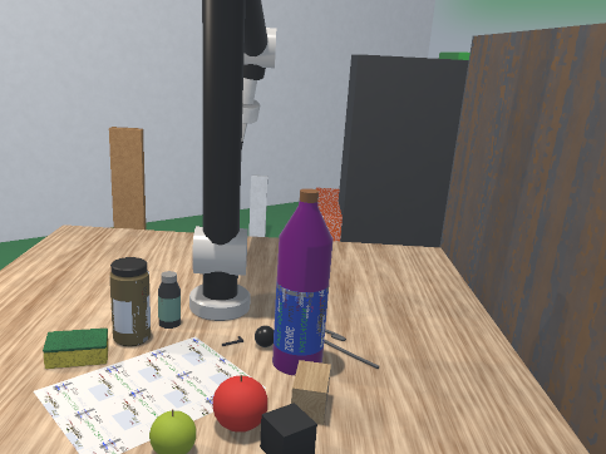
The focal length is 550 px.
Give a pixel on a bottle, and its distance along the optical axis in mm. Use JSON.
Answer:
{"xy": [301, 286], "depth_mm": 880}

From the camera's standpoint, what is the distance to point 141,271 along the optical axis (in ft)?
3.11

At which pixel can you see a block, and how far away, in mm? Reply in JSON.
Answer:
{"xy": [287, 435], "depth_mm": 699}

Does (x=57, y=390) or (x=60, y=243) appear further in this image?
(x=60, y=243)

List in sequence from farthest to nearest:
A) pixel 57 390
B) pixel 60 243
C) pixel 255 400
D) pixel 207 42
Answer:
pixel 60 243, pixel 207 42, pixel 57 390, pixel 255 400

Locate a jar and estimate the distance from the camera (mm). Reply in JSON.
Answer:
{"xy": [129, 301], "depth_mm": 947}

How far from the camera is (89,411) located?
2.606 feet

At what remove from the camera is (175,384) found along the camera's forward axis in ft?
2.88

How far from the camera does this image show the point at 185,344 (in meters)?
1.00

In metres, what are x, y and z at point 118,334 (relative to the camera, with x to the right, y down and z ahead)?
(-0.330, 0.192, 0.968)

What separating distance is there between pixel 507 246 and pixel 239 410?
67.5 cm

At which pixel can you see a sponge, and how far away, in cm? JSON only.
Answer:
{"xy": [75, 348], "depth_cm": 89.3}

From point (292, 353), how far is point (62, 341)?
389 millimetres

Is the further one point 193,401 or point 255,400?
point 193,401

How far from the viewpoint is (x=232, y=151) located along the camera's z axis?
101.1 cm

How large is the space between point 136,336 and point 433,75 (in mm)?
1929

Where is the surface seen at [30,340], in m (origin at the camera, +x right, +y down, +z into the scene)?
(-0.494, 0.206, 0.973)

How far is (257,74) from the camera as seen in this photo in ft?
4.60

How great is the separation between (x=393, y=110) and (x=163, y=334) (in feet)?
5.82

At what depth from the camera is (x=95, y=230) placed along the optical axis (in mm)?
1582

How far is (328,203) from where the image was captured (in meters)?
2.93
